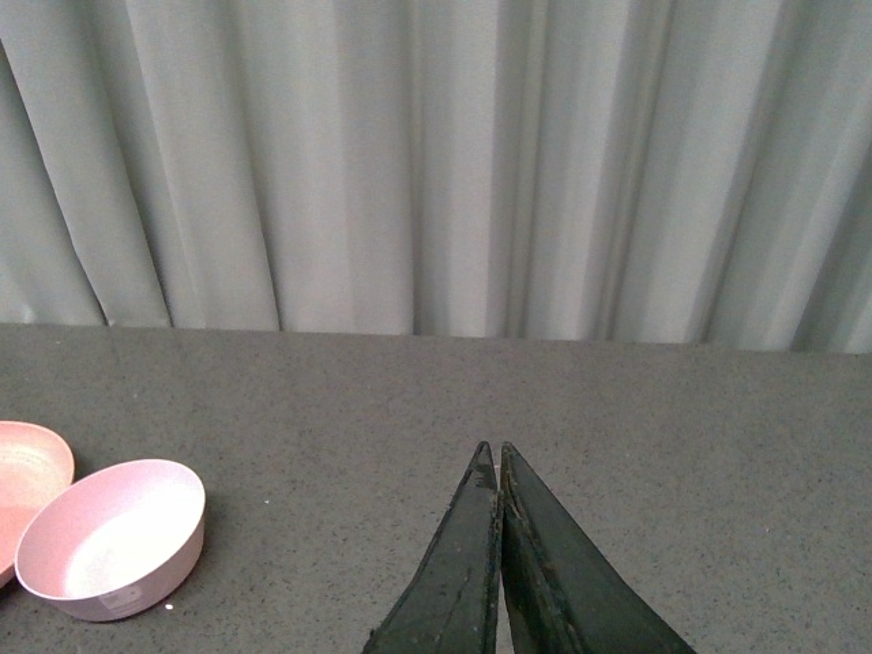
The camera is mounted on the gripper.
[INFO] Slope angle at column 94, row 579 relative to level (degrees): 9
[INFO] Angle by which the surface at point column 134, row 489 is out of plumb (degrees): 30
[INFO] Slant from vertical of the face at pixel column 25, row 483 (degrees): 81
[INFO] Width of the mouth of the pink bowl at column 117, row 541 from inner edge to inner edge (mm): 117
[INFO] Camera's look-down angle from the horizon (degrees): 30
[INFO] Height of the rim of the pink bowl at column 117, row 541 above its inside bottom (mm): 44
